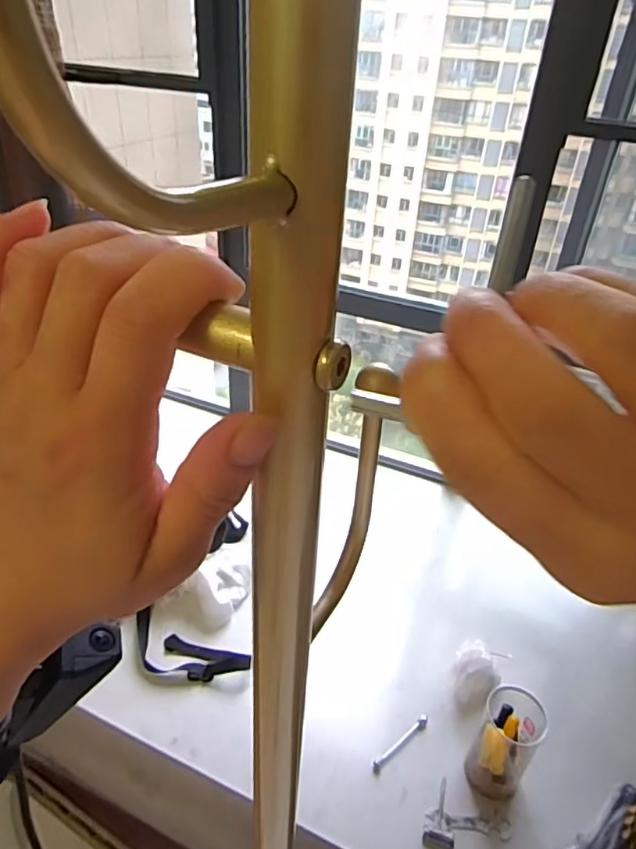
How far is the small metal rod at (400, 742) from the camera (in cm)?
95.5
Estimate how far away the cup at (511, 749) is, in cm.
88.5
